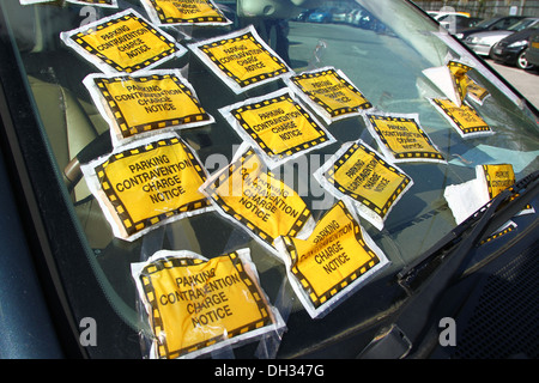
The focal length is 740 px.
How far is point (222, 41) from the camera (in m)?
1.149
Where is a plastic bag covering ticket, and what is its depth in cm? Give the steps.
Pixel: (203, 302)
Opposite edges: (139, 295), (278, 312)
Apparent span = √((278 − 139)² + (312 − 295)²) = 140 px
Actual span ≈ 16.6 cm
Depth = focal length × actual span ÷ apparent span = 740 × 16.6 ÷ 140 = 87.7 cm
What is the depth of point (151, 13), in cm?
111.9
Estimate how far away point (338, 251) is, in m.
0.952
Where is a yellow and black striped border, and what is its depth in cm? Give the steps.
Pixel: (210, 341)
Opposite edges: (149, 303), (268, 308)
Apparent span = √((268 − 149)² + (308 − 303)²) = 119 px
Actual span ≈ 14.4 cm
Depth = focal length × actual span ÷ apparent span = 740 × 14.4 ÷ 119 = 89.5 cm
